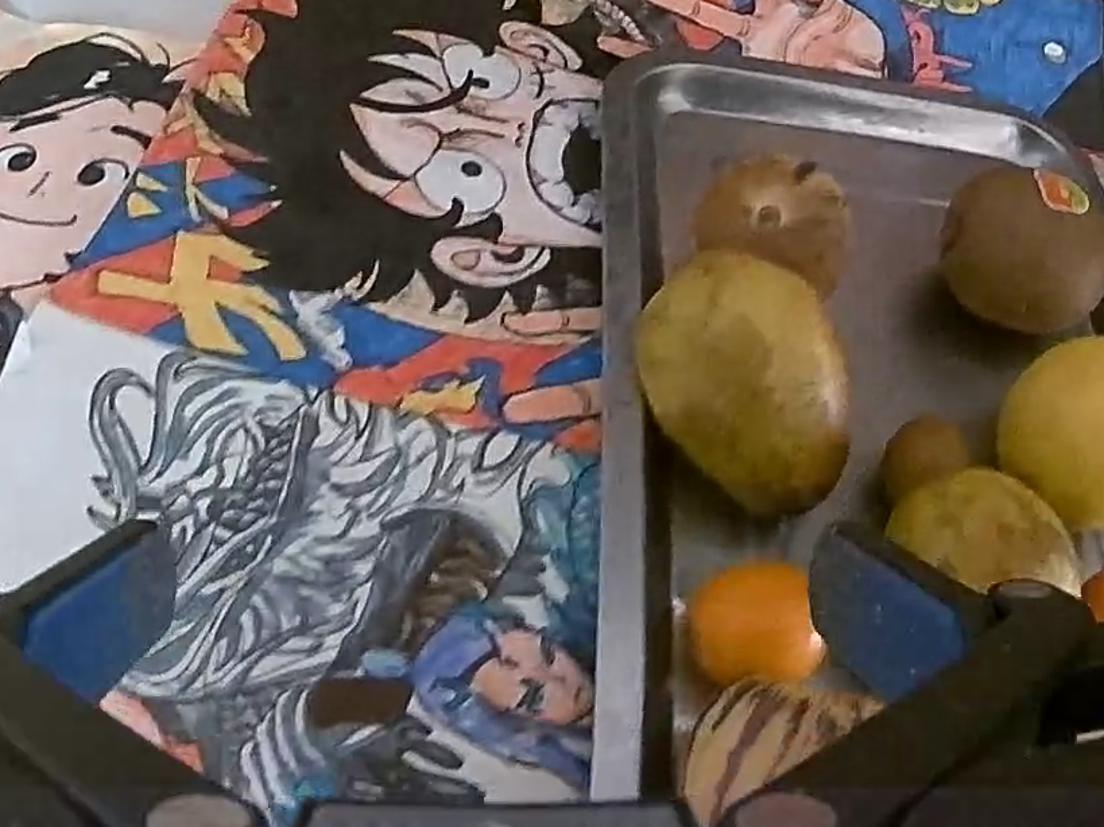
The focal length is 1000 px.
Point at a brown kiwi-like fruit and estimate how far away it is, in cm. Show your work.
Location: (771, 208)
Edge pixels: (708, 188), (846, 240)
Size in pixels = √((846 - 708)² + (240 - 188)²) = 147 px
Physical size ≈ 4.5 cm
Distance = focal length · physical size / size in pixels = 1000 · 4.5 / 147 = 30.6 cm
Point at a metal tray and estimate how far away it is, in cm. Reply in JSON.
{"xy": [682, 116], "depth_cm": 35.9}
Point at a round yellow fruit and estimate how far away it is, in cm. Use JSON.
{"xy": [1087, 433], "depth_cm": 23.7}
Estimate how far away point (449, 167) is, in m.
0.328
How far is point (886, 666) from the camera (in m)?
0.106
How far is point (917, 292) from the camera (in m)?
0.318
